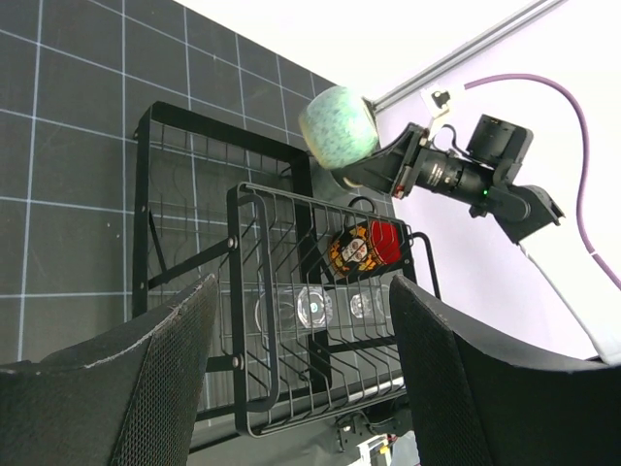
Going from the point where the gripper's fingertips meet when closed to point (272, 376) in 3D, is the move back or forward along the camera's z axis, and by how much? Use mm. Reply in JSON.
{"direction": "forward", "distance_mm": 130}

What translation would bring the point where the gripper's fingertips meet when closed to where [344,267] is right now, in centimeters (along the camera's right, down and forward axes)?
(6.9, 4.5, 59.6)

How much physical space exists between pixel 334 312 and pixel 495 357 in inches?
26.35

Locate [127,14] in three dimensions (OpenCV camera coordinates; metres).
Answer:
(-0.288, -0.346, 0.590)

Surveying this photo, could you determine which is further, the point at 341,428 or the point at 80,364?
the point at 341,428

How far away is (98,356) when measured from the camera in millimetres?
71

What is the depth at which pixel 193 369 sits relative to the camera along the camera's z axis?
113 millimetres

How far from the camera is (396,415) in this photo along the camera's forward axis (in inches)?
26.24

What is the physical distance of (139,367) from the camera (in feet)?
0.253

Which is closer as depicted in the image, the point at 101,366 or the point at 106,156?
the point at 101,366

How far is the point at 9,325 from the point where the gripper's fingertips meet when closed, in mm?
395

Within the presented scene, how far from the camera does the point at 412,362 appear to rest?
0.377ft

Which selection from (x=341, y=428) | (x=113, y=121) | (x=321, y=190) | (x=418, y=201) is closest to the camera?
(x=113, y=121)

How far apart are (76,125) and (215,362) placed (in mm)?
378

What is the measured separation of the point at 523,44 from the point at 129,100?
84.3 centimetres

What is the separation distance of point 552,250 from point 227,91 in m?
0.577

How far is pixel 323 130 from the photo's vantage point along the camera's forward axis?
503 mm

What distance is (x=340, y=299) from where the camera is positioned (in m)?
0.749

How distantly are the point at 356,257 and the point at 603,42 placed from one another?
0.656 metres

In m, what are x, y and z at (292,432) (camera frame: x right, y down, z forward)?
(-0.029, 0.305, 0.585)

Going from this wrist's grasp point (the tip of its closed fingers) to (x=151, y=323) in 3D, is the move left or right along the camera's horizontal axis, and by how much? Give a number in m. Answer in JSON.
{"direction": "left", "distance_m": 0.036}

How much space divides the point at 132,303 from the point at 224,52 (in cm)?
50.6

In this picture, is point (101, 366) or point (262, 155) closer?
point (101, 366)

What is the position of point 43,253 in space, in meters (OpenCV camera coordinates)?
(-0.302, 0.021, 0.424)

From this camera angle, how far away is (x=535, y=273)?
813 mm

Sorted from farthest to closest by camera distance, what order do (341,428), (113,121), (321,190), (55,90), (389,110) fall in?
(389,110) > (321,190) > (341,428) > (113,121) > (55,90)

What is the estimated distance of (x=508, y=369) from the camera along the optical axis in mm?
61
